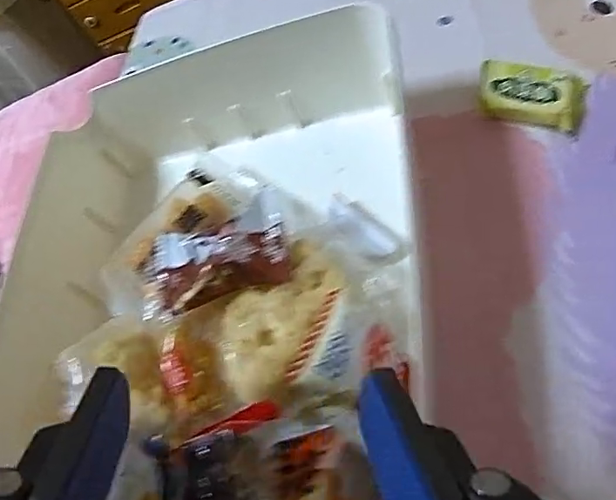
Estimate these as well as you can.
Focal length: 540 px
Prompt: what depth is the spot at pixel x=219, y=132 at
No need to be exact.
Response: About 39cm

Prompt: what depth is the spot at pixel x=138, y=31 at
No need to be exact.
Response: About 55cm

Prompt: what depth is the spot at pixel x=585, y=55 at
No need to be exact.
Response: About 32cm

